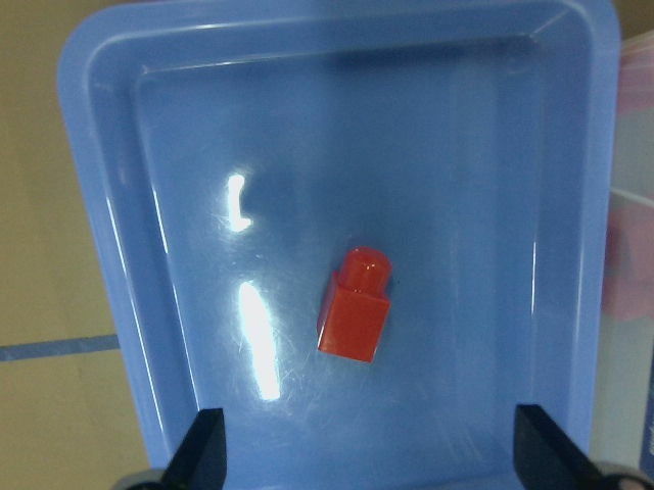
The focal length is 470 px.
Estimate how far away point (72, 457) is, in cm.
30.1
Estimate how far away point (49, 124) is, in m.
0.243
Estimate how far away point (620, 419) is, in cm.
32.1
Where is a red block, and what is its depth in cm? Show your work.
Location: (355, 303)
Endpoints: (339, 355), (374, 249)
Apparent size = √((374 - 339)² + (355 - 249)²) = 112 px
Physical size ≈ 6.1 cm
Distance from the camera = focal length × physical size / apparent size = 470 × 6.1 / 112 = 25.6 cm
